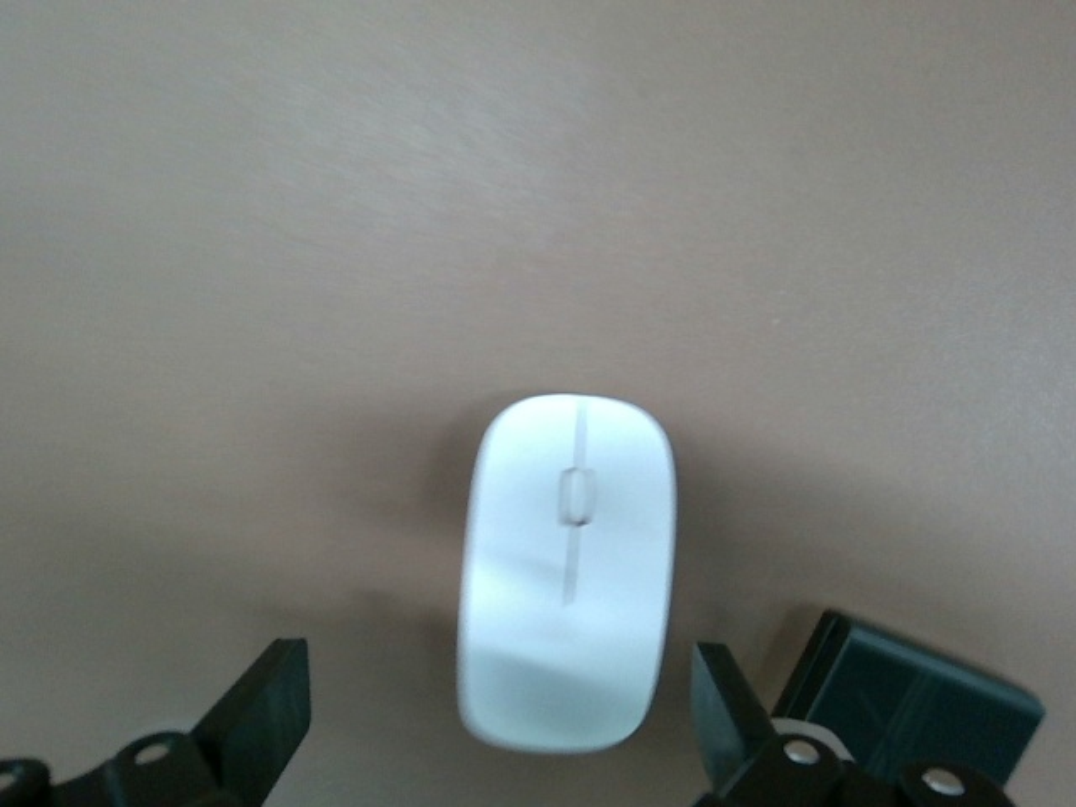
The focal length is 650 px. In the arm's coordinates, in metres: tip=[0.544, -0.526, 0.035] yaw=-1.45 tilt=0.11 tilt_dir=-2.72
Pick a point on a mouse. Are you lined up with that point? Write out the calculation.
Mouse: pixel (567, 569)
Spot straight below the gripper: (504, 613)
Gap right in the picture ≈ 0.018 m
Gap up in the picture ≈ 0.013 m
Picture right, in the arm's axes = (cos(yaw), sin(yaw)) = (cos(-1.45), sin(-1.45)) = (0.121, -0.993)
Picture up, in the arm's axes = (-sin(yaw), cos(yaw)) = (0.993, 0.121)
Move = gap right × picture right + gap up × picture up = 0.018 × (0.121, -0.993) + 0.013 × (0.993, 0.121) = (0.015, -0.016) m
Goal = tip + move = (0.544, -0.526) + (0.015, -0.016) = (0.559, -0.542) m
Distance to move = √(0.015² + (-0.016)²) = 0.022 m
Lined up (within 0.02 m)? 0.022 ≥ 0.02, so no
